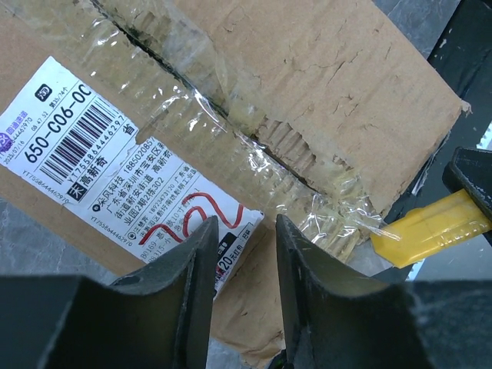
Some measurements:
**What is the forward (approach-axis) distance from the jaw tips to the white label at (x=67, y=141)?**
18 mm

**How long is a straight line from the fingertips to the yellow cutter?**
97 mm

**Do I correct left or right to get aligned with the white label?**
Left

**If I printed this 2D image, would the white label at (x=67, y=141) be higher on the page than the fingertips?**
Yes

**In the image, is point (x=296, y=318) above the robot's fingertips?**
No

